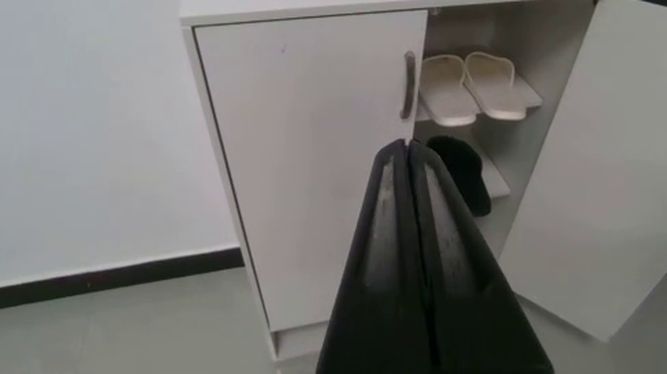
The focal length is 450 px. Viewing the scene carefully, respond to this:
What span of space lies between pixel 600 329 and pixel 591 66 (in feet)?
1.635

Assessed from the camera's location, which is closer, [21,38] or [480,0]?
[480,0]

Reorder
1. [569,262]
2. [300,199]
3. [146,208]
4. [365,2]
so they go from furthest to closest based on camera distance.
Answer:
[146,208] > [569,262] > [300,199] > [365,2]

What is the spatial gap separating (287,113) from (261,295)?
13.51 inches

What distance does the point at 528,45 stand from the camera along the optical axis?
0.660 metres

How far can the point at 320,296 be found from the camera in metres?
0.768

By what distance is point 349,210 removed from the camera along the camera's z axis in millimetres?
622

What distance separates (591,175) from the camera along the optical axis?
0.612 meters

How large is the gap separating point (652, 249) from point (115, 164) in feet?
2.900

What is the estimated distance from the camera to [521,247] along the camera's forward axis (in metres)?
0.774

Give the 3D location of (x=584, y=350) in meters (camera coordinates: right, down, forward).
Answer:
(0.550, 0.358, 0.937)

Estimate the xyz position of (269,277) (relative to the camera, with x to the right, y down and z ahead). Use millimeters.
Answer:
(-94, 137, 691)

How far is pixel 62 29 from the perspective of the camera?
64.6 cm

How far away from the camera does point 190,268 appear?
1.041 m

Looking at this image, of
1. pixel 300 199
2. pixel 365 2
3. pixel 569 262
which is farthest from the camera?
pixel 569 262

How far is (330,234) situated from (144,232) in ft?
1.592

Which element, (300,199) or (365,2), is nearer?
(365,2)

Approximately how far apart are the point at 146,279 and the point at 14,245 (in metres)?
0.253

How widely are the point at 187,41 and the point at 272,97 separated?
0.321 feet

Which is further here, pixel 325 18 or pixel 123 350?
pixel 123 350

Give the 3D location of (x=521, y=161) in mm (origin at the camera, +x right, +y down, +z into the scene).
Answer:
(320, -43, 732)

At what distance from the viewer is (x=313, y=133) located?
514 mm

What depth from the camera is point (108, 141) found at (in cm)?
78.3
